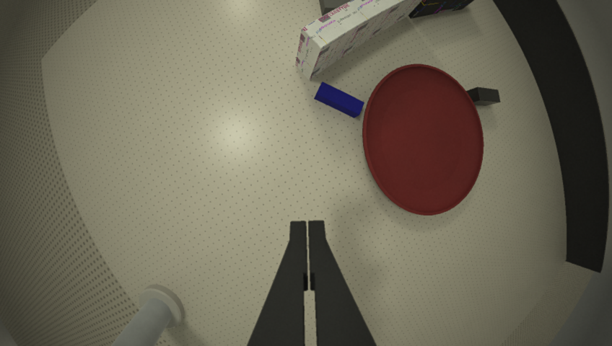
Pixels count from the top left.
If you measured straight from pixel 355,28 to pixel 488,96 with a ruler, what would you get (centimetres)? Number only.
30.4

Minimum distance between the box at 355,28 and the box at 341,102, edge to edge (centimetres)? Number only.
1.8

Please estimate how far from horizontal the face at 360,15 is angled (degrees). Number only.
0

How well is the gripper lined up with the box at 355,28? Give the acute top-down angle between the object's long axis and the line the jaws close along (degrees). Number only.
38

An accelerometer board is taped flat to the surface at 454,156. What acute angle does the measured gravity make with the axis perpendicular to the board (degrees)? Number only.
0

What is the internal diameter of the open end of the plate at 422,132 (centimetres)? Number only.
24.8

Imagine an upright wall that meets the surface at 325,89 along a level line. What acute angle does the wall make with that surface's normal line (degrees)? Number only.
0

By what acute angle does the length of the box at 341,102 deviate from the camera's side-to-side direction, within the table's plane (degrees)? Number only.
24

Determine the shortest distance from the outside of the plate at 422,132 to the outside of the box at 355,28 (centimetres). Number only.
6.8

